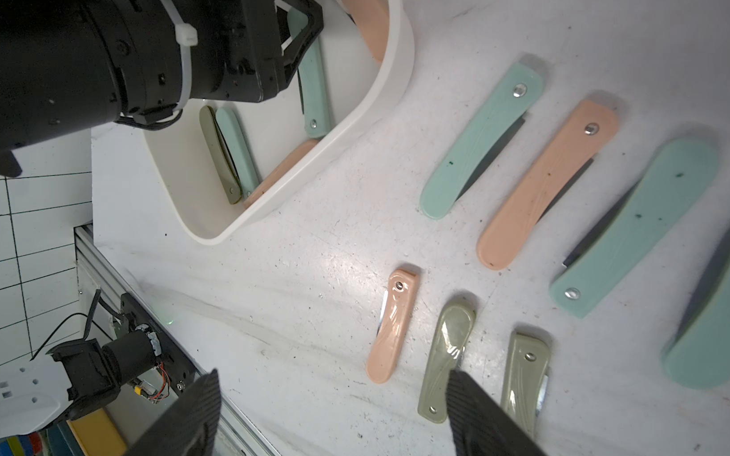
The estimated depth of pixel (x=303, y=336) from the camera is 303 mm.
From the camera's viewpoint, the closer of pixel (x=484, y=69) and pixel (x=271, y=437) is pixel (x=484, y=69).
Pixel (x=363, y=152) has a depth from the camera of 236 mm.
